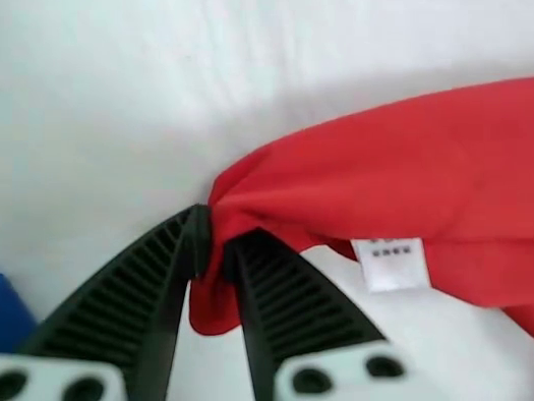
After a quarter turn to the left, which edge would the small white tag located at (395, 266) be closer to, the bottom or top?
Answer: top
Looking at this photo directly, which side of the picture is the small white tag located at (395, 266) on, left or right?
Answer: right
